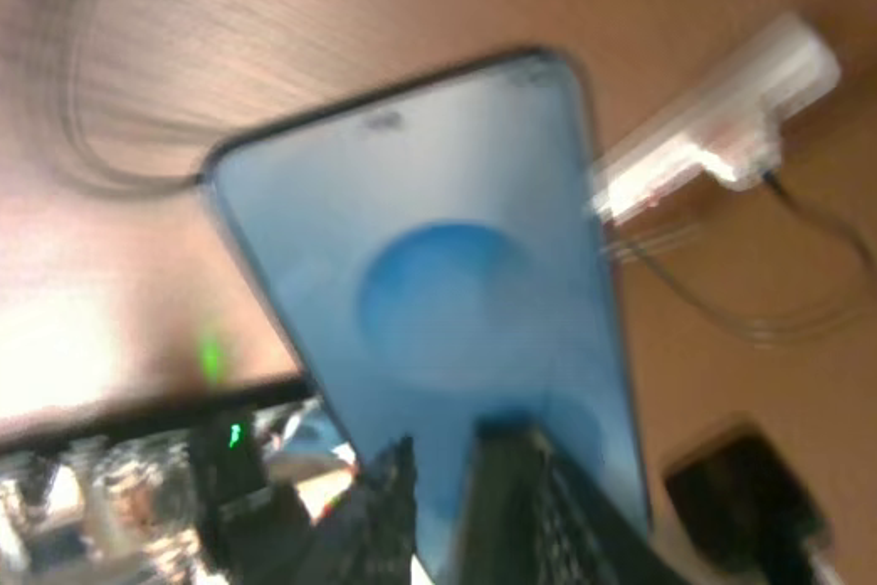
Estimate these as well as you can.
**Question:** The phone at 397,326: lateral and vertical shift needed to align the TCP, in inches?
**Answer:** 0.6 left and 0.8 up

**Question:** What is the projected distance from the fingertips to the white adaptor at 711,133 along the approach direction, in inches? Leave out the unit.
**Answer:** 13.2

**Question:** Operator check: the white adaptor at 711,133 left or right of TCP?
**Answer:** right

